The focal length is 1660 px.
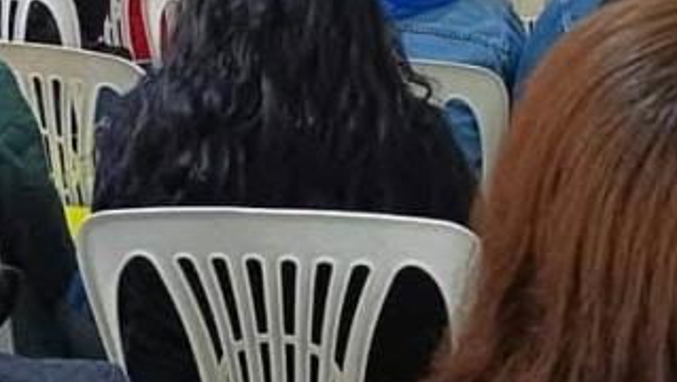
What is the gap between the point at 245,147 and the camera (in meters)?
1.98

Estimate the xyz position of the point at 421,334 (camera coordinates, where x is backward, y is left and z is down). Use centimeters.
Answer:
(-191, -9, 16)

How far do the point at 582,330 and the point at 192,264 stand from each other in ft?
2.98

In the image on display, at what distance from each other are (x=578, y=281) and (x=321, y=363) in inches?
36.3

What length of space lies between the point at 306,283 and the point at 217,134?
30cm

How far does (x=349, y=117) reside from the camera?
1990mm

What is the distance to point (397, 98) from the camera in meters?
2.02

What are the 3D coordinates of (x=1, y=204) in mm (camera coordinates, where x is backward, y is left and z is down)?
(-2173, 446, 19)

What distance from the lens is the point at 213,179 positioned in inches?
78.0

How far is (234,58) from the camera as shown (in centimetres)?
200

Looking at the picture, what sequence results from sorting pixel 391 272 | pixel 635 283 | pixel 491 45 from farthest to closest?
1. pixel 491 45
2. pixel 391 272
3. pixel 635 283

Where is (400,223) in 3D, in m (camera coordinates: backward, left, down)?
(-1.72, -0.06, 0.03)

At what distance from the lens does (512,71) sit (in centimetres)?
287

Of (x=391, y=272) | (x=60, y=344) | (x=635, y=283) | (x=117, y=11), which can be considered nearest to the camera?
(x=635, y=283)

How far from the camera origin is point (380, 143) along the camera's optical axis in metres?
1.99

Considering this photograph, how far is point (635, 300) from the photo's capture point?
92cm

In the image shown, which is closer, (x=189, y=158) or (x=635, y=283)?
(x=635, y=283)

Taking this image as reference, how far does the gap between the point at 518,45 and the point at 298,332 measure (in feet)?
3.98

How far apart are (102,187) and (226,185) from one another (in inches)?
6.9

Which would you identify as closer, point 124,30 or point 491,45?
point 491,45

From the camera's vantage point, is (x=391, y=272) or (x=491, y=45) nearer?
(x=391, y=272)

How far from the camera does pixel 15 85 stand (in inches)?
87.2

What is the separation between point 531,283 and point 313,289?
2.59 feet
